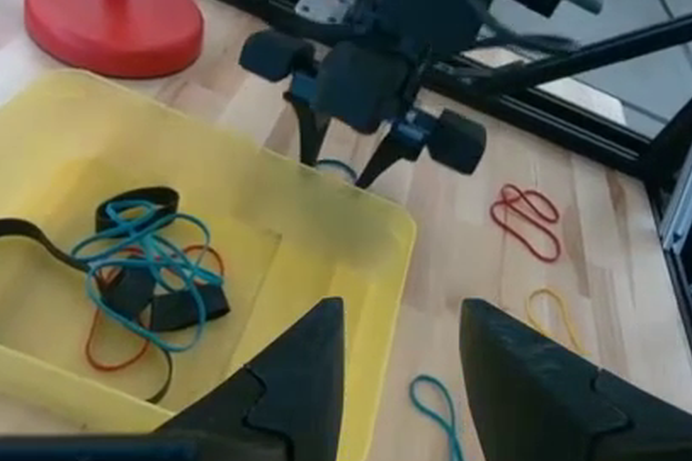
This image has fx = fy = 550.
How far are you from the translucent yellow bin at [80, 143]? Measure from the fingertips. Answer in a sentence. From the fingertips, the distance to the translucent yellow bin comes to 0.347m.
